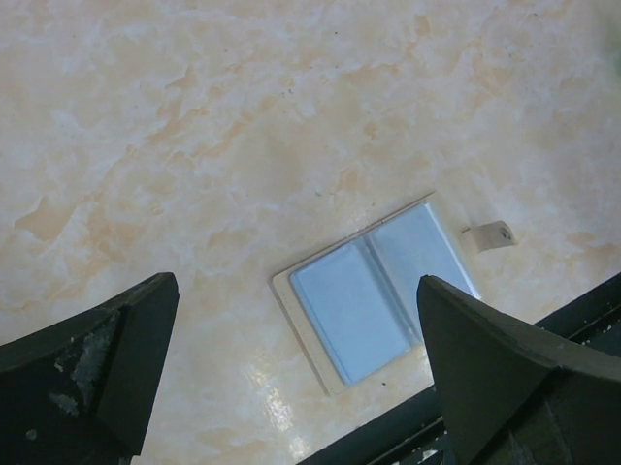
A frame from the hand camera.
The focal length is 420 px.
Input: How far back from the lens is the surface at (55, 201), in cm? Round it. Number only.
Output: 30
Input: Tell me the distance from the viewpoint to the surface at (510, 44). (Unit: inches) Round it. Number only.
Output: 15
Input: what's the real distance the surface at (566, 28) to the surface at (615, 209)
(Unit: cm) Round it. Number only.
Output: 18
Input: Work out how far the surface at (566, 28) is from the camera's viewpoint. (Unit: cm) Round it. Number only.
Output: 41
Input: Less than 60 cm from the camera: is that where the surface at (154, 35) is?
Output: yes
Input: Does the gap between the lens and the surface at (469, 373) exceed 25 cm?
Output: no
